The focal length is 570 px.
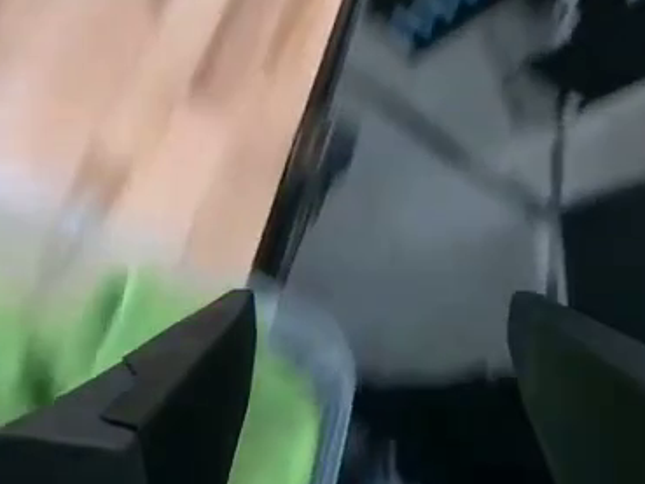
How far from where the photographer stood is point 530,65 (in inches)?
99.30

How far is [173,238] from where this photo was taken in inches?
15.21

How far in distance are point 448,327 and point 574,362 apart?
1.793 metres

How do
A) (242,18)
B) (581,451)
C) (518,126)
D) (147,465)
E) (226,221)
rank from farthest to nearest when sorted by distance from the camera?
(518,126) → (242,18) → (226,221) → (581,451) → (147,465)

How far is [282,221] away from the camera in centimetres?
44.0

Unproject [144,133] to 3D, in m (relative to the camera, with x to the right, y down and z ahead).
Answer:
(-0.122, -0.075, 0.390)

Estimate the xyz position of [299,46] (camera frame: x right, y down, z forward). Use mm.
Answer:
(-20, -173, 494)

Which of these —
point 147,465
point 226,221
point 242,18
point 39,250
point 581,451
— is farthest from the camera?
point 242,18

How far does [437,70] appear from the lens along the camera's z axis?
6.927ft

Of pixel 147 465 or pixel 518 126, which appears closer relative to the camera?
pixel 147 465

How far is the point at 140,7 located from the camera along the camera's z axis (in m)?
0.409

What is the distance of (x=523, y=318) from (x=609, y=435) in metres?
0.027

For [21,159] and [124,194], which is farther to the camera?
[124,194]

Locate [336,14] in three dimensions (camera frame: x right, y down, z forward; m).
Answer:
(0.013, -0.216, 0.530)

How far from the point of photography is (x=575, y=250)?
2204mm

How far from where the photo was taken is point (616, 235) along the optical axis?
2.117 metres

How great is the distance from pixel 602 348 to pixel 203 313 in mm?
60

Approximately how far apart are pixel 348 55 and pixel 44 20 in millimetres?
268

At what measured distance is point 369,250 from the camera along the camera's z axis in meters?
1.705

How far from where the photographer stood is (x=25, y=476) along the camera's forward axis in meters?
0.039

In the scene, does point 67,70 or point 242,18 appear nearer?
point 67,70

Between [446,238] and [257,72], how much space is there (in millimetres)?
1537

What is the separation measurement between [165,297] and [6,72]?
16.9 centimetres
